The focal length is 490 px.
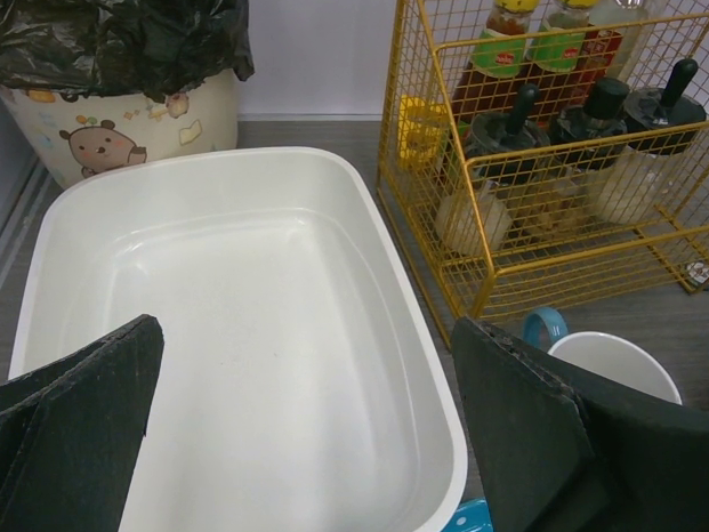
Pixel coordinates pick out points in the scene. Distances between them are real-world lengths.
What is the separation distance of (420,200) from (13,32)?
38.0cm

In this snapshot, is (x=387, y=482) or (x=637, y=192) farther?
(x=637, y=192)

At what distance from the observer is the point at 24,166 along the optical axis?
0.594 meters

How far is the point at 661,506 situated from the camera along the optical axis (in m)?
0.066

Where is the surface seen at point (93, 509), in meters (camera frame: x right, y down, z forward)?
(-0.053, 0.049, 0.096)

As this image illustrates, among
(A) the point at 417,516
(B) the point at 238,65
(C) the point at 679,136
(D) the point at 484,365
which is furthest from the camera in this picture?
(B) the point at 238,65

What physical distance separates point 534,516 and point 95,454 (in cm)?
8.9

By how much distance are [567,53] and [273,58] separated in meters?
0.340

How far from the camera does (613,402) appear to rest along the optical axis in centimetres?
8.5

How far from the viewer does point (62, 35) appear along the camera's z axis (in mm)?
312

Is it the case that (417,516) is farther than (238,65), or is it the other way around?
(238,65)

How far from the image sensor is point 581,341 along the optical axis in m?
0.328

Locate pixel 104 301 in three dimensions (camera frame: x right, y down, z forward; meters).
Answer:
(-0.225, 0.032, 0.429)

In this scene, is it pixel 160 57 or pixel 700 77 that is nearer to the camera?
pixel 160 57

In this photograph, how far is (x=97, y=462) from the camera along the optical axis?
0.321 ft

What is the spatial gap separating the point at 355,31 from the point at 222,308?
0.367 m

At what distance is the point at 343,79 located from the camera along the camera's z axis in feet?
2.051

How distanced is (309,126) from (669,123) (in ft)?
1.263

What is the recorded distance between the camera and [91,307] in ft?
1.366

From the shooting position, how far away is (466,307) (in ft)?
1.491

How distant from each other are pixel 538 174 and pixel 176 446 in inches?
13.57

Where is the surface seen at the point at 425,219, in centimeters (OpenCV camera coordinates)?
(7.1, -4.7, 51.1)

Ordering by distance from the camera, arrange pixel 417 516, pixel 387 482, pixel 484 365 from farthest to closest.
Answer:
1. pixel 387 482
2. pixel 417 516
3. pixel 484 365
